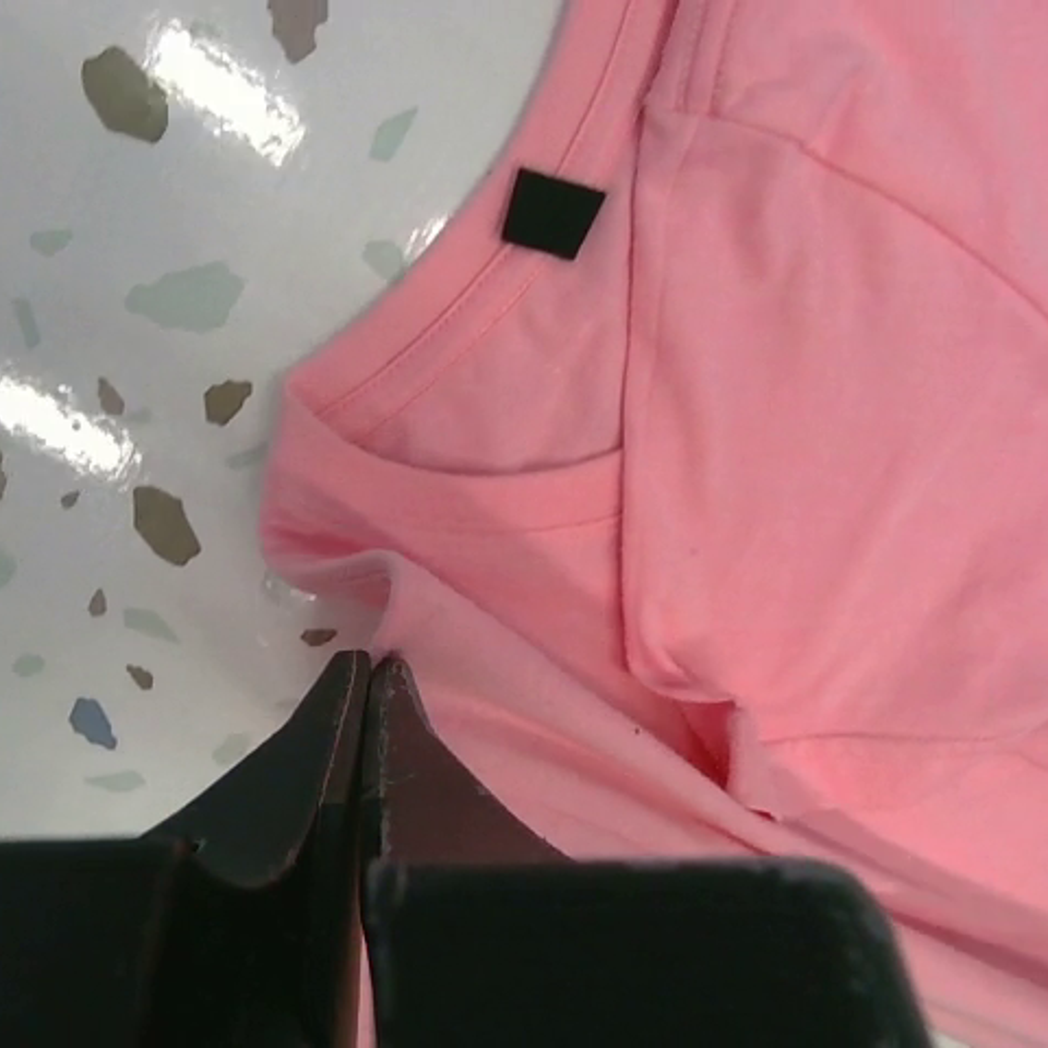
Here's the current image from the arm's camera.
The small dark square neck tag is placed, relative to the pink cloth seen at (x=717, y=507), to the left in this shot.
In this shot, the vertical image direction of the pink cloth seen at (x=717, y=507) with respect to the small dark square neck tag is down.
